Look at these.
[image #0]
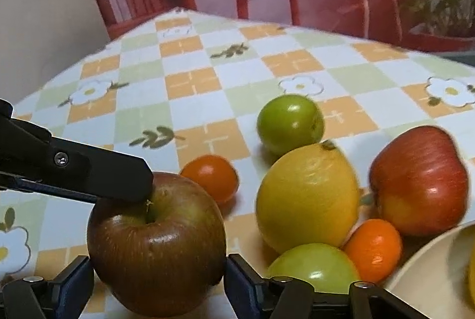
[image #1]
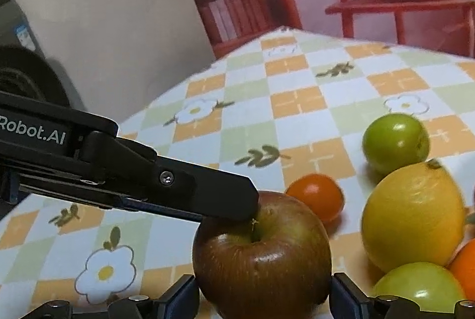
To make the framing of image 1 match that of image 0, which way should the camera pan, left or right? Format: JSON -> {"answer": "right"}
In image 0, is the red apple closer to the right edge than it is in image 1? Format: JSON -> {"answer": "no"}
